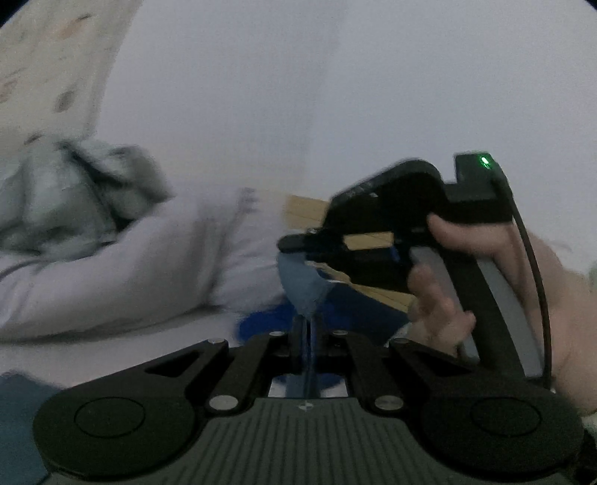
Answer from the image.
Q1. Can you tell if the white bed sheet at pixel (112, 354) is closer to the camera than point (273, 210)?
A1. yes

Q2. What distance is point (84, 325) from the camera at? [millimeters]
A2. 393 mm

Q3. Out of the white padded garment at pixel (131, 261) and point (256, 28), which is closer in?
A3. the white padded garment at pixel (131, 261)

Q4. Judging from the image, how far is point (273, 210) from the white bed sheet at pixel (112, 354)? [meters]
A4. 0.543 m

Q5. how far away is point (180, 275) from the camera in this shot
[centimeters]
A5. 57.1 cm

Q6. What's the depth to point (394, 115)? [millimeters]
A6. 1021 mm

